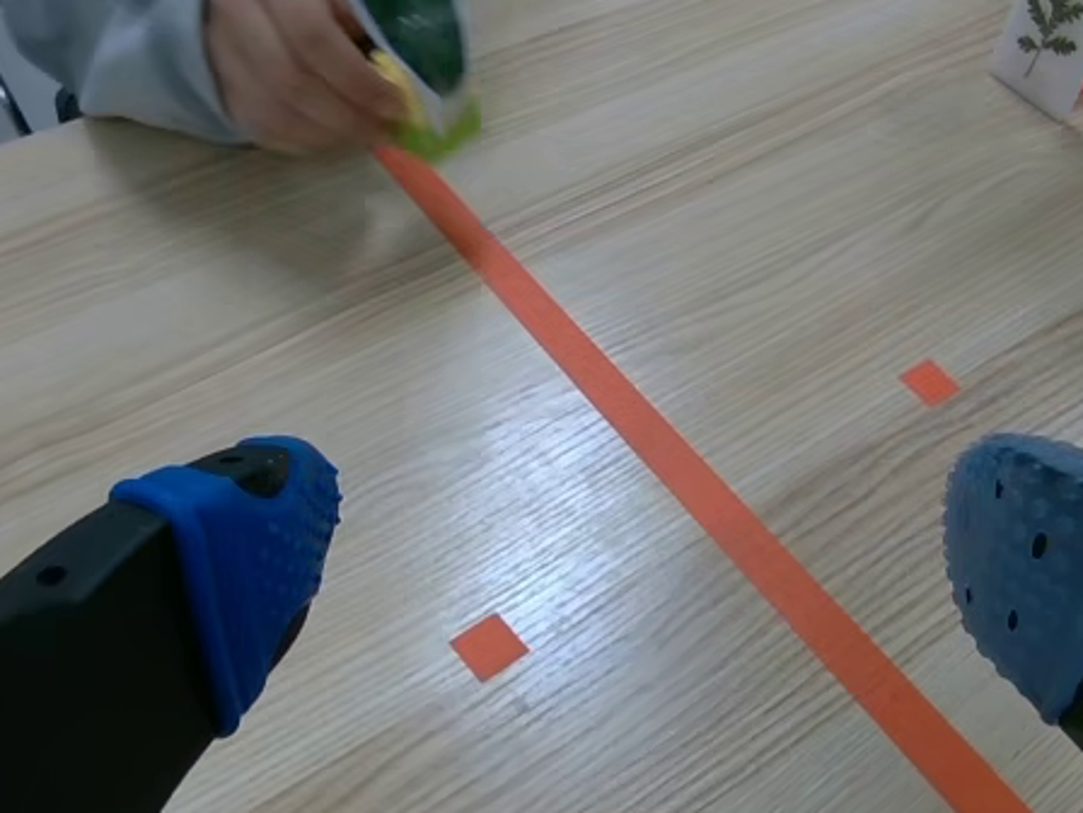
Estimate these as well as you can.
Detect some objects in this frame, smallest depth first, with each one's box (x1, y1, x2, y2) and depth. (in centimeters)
orange tape square: [452, 615, 529, 682], 33.1 cm
orange tape square: [899, 361, 960, 406], 40.4 cm

